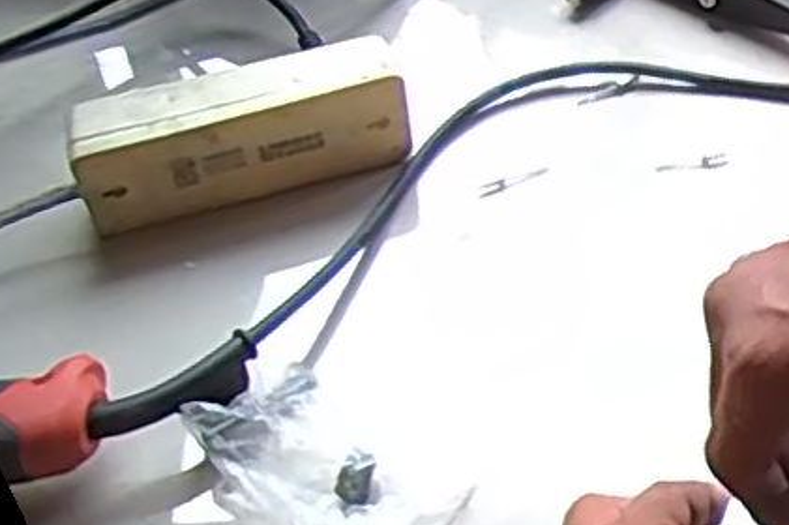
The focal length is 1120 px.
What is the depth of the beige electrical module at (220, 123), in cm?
53.9
